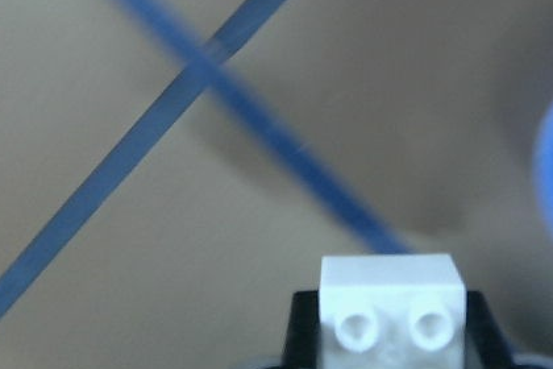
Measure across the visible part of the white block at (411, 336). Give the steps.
True size ≈ 3.3 cm
Edge pixels: (321, 336), (464, 336)
Apparent size = 464 − 321 = 143 px
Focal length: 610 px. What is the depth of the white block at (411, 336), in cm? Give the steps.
Depth = focal length × true size ÷ apparent size = 610 × 3.3 ÷ 143 = 14.1 cm
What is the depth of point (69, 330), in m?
0.231
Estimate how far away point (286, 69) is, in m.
0.218
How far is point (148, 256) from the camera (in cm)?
22.7
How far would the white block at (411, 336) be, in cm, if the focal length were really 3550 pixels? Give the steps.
Depth = focal length × true size ÷ apparent size = 3550 × 3.3 ÷ 143 = 81.9 cm
